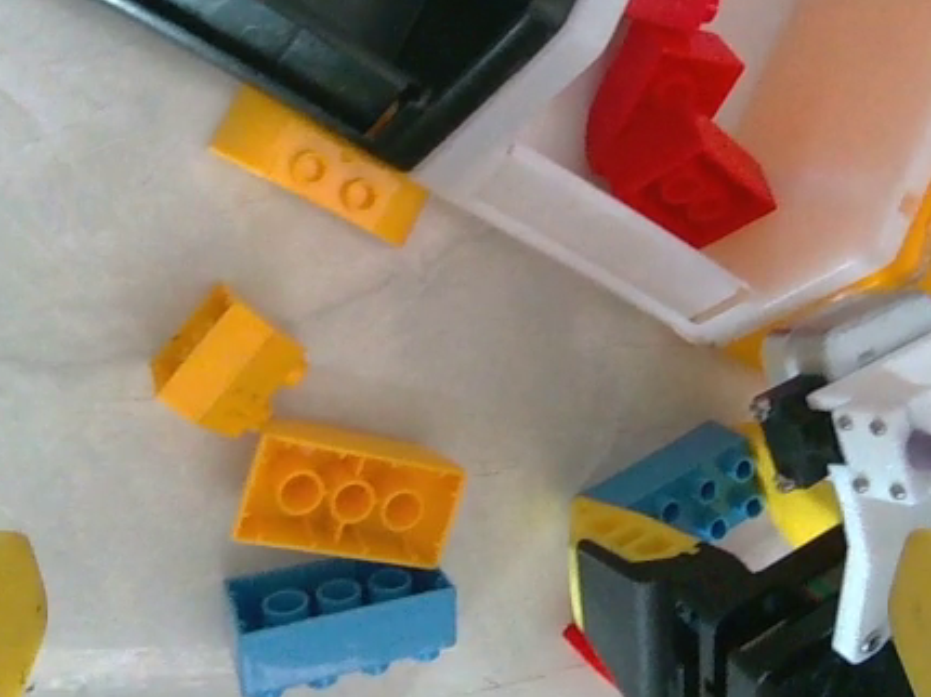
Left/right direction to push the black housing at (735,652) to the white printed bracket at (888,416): right.
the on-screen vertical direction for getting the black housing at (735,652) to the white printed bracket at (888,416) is up
